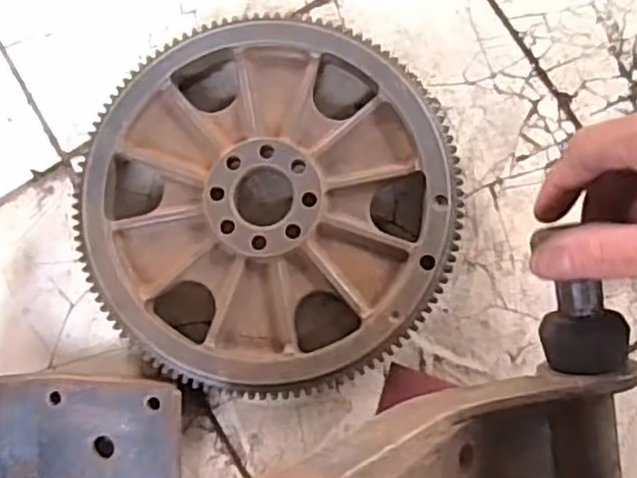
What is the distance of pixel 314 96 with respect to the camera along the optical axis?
2.148 feet

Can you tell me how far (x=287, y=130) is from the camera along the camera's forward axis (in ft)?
2.030

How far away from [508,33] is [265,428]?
16.15 inches

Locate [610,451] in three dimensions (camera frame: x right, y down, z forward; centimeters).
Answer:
(12.4, 9.0, 31.4)

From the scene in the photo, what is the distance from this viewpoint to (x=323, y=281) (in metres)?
0.609

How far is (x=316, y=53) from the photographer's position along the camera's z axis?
0.621 meters

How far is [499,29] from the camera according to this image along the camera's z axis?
660 millimetres

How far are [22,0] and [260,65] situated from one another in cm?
25.3

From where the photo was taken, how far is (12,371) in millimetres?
637

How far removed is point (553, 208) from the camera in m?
0.321

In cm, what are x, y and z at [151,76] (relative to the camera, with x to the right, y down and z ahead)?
(-14.5, -14.1, 62.6)

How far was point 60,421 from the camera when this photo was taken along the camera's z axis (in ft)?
2.026

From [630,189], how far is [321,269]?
12.42 inches

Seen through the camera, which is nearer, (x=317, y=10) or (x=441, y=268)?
(x=441, y=268)

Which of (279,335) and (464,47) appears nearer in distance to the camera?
(279,335)

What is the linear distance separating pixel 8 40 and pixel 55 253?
0.211 meters

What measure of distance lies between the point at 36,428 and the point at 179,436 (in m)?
0.128

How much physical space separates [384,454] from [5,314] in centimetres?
50.6

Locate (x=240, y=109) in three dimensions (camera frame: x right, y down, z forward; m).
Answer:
(-0.068, -0.112, 0.629)

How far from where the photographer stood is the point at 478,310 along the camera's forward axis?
630 millimetres

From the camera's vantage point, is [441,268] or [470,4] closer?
[441,268]
